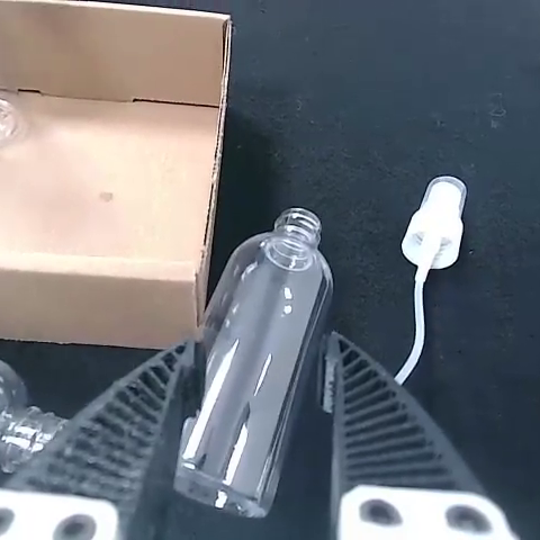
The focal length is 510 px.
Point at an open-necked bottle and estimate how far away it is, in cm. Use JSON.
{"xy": [257, 359], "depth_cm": 16.2}
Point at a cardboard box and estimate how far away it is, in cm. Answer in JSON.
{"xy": [59, 291], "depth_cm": 15.8}
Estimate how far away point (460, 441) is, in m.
0.184
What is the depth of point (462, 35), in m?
0.332
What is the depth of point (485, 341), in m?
0.206
